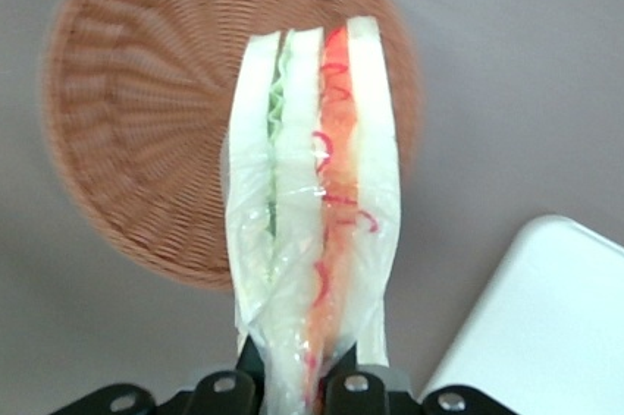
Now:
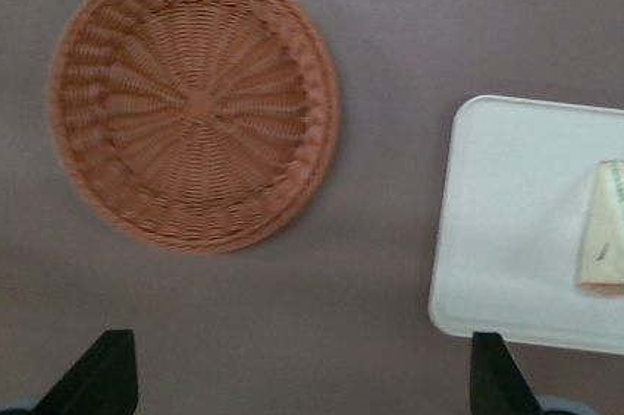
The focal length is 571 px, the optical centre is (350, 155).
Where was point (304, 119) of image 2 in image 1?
hidden
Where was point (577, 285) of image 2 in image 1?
out of view
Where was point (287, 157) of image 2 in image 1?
hidden
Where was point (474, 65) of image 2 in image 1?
[573, 181]
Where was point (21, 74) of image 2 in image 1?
out of view
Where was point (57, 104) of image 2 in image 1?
[63, 35]
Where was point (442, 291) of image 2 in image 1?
hidden
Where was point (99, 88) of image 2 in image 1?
[120, 31]
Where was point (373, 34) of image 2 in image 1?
[472, 99]
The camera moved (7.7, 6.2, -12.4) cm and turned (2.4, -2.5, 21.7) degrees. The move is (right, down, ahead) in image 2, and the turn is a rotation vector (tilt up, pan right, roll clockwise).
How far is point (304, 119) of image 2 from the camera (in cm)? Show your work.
Same point in image 1: hidden, so can't triangulate
Estimated depth ≈ 59.3 cm
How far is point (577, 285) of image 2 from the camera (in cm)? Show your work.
Same point in image 1: out of view, so can't triangulate
Estimated depth ≈ 62.2 cm
